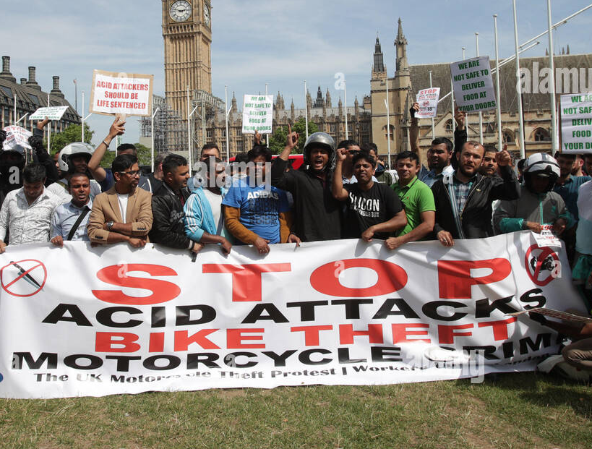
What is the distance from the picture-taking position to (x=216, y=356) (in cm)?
507

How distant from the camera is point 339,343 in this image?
17.3 ft

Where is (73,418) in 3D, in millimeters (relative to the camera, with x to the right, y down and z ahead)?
(-1937, 1687, 4276)

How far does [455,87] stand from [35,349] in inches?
344

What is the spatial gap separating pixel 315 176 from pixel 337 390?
86.4 inches

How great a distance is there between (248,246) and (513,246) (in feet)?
9.41

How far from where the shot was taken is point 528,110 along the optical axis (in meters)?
66.5

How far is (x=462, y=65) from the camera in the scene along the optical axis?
10019 mm

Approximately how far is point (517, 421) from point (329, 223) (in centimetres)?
242

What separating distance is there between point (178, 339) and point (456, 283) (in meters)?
2.94

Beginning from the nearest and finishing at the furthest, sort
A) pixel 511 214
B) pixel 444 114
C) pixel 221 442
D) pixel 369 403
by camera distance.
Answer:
pixel 221 442 < pixel 369 403 < pixel 511 214 < pixel 444 114

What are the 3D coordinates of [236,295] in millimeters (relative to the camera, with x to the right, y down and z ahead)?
(-622, 721, 5185)

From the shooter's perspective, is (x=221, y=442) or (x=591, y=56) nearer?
(x=221, y=442)

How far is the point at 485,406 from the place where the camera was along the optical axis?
4750mm

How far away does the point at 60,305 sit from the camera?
4.90m

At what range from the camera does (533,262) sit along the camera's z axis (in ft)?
19.3

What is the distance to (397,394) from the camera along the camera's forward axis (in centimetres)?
493

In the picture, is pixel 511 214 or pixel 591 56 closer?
pixel 511 214

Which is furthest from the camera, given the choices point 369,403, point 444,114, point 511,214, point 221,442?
point 444,114

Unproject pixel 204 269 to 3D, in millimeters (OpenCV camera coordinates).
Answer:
(-943, 460, 5176)

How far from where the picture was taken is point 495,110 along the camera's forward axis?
68.5m

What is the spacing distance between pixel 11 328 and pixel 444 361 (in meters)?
4.35

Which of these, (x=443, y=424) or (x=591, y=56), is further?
(x=591, y=56)
